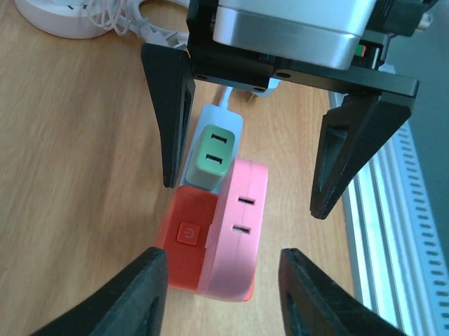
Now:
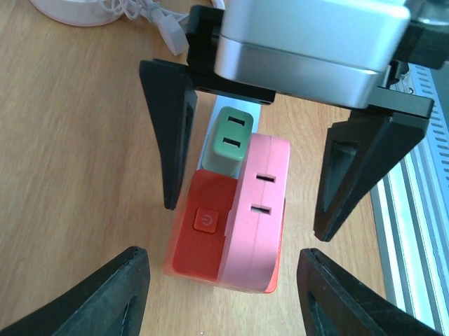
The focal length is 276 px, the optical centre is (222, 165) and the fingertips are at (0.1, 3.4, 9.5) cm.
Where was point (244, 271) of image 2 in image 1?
[226, 280]
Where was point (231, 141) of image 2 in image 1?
[214, 157]
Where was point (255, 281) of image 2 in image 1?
[235, 289]
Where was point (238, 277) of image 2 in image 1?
[221, 286]
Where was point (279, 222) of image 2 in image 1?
[257, 240]
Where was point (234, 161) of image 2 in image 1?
[216, 176]
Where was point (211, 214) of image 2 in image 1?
[193, 228]
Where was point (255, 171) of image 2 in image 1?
[237, 193]
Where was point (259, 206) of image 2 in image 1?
[240, 226]
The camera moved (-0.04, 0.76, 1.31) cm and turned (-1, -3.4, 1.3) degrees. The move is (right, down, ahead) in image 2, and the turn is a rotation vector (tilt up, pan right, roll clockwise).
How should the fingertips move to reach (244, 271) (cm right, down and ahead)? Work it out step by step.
Same point in image 1: (226, 280)
Lens distortion: small
Corrected for the turn = (226, 280) rotated by (1, 3.4, -1.3) degrees = (245, 274)
Parallax in y = 274 - 271 = 3 px, too small to triangulate
Depth ≈ 9.7 cm
Right of the camera = (x - centre x) · depth / focal length = (244 - 222) · 9.7 / 276 = 0.8 cm
Down from the camera = (y - centre y) · depth / focal length = (271 - 165) · 9.7 / 276 = 3.7 cm
Offset = (right, down, depth) - fingertips = (0.8, 3.7, 9.7) - (0.1, 3.4, 9.5) = (0.7, 0.3, 0.2) cm
Between the fingers? yes
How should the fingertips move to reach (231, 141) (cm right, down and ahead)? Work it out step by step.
Same point in image 1: (214, 157)
Lens distortion: small, but the point shifts too little to triangulate reliably
Depth ≈ 18.9 cm
Right of the camera = (x - centre x) · depth / focal length = (231 - 222) · 18.9 / 276 = 0.6 cm
Down from the camera = (y - centre y) · depth / focal length = (141 - 165) · 18.9 / 276 = -1.6 cm
Offset = (right, down, depth) - fingertips = (0.6, -1.6, 18.9) - (0.1, 3.4, 9.5) = (0.5, -5.0, 9.4) cm
Between the fingers? no
